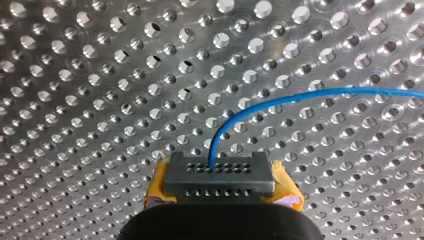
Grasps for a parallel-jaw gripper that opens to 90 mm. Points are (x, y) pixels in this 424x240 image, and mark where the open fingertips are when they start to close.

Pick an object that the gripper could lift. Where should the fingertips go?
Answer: [[280, 110], [294, 70]]

